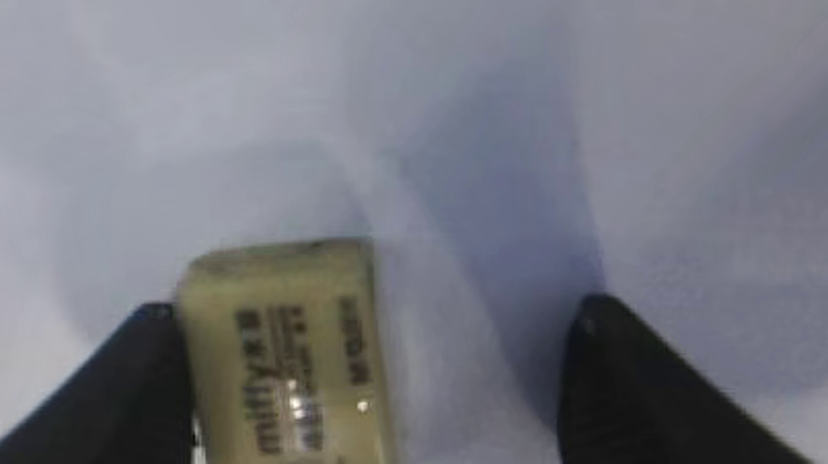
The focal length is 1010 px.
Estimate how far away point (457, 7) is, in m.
0.113
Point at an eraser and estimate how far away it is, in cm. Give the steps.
Position in the image: (280, 325)
Edges: (197, 404), (384, 382)
Apparent size = sqrt((384 - 197)^2 + (404 - 382)^2) = 188 px
Physical size: about 2.2 cm
Distance from the camera = focal length * physical size / apparent size = 1010 * 2.2 / 188 = 11.8 cm
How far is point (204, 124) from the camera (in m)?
0.119
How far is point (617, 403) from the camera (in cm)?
9.5
